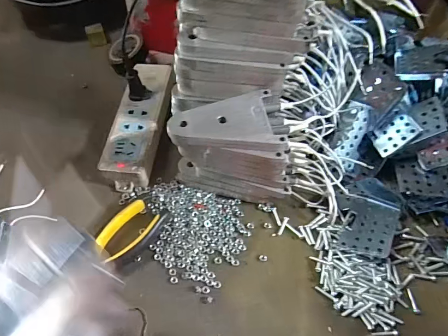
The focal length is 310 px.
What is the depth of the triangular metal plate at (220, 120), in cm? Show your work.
Edge pixels: (166, 125), (287, 127)
Actual size ≈ 11.2 cm
Size in the image = √((287 − 166)² + (127 − 125)²) = 121 px
Depth = focal length × actual size / size in the image = 310 × 11.2 / 121 = 28.7 cm
